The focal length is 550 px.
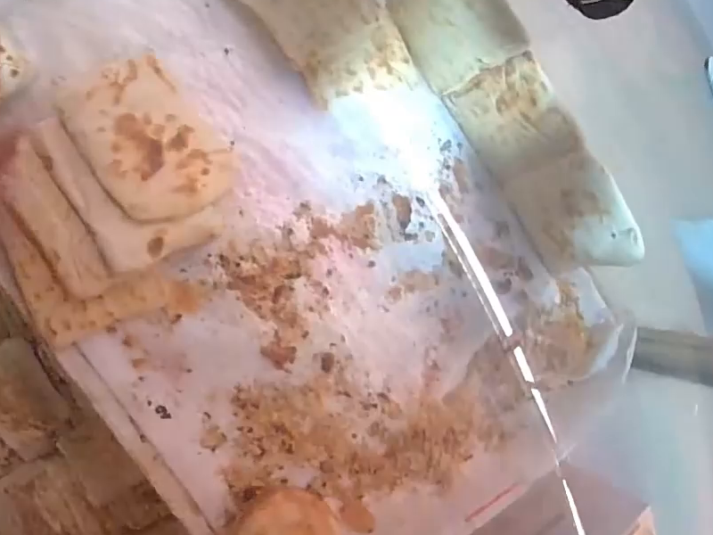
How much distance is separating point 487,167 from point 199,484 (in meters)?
0.426

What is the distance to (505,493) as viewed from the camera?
19.36 inches

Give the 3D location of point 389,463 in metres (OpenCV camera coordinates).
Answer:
(0.038, 0.187, 0.516)

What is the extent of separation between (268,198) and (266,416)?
0.201m

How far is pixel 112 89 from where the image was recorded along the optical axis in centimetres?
40.6

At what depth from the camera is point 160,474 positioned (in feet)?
1.416

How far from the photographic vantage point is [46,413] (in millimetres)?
639

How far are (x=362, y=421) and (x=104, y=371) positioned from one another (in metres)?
0.247

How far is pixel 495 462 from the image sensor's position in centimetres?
52.3

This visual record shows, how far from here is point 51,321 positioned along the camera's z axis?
15.75 inches

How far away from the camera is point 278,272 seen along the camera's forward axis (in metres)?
0.497

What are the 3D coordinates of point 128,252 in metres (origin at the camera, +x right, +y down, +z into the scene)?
(-0.183, -0.016, 0.419)

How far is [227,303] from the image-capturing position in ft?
1.576

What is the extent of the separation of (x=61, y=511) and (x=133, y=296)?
1.463 ft

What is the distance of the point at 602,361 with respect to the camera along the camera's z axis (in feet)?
1.773

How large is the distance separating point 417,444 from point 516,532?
0.588 m

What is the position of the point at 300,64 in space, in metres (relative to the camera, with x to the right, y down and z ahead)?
(-0.043, -0.202, 0.521)
